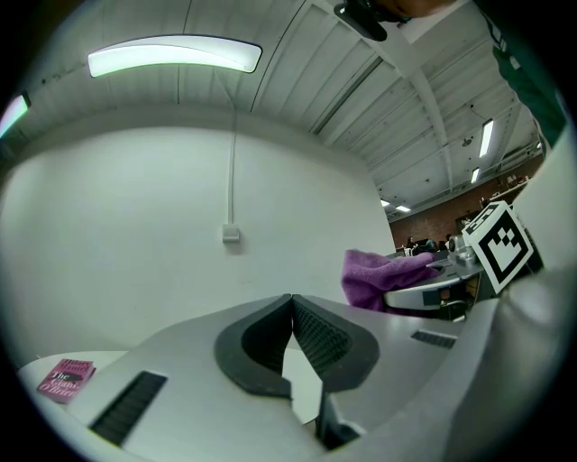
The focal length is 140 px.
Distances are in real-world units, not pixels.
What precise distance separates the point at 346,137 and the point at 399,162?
1.397 m

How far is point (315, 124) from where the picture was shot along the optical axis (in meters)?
1.324

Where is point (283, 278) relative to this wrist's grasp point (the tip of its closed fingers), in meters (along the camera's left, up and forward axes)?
(0.037, -0.222, 0.628)

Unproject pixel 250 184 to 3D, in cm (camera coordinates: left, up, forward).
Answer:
(24.5, 28.6, 82.4)

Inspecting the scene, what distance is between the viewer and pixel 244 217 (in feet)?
2.444

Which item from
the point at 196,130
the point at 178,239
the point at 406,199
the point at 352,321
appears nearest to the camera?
the point at 352,321

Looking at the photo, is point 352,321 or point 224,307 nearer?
point 352,321

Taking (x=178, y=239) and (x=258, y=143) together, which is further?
(x=258, y=143)

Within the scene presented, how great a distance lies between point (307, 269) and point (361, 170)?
5.426 feet

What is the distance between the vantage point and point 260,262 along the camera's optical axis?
710 millimetres

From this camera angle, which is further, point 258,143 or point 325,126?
point 325,126

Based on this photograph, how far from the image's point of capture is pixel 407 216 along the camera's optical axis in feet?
14.613

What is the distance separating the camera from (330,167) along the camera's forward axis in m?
1.305

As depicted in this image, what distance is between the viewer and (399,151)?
169.6 cm

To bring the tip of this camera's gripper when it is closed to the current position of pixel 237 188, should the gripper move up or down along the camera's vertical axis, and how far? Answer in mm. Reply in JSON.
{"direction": "up", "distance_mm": 304}

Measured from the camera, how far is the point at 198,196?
661 mm

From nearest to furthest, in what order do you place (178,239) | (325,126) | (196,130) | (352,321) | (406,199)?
(352,321) < (178,239) < (196,130) < (325,126) < (406,199)

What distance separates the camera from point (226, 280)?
0.610 meters

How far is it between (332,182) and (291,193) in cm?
51.8

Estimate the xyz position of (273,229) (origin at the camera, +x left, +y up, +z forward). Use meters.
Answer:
(0.090, -0.001, 0.802)

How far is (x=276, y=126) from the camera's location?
3.764 feet

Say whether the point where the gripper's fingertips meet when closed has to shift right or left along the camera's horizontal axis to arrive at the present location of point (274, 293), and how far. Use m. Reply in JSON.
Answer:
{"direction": "left", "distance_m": 0.084}

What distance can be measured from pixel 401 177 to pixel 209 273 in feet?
12.366

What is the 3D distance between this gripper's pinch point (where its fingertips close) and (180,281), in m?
0.673

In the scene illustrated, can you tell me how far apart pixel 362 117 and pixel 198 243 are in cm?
202.7

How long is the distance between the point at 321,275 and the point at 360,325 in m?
0.851

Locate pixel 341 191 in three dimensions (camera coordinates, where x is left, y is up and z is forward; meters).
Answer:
(-0.513, 0.369, 1.255)
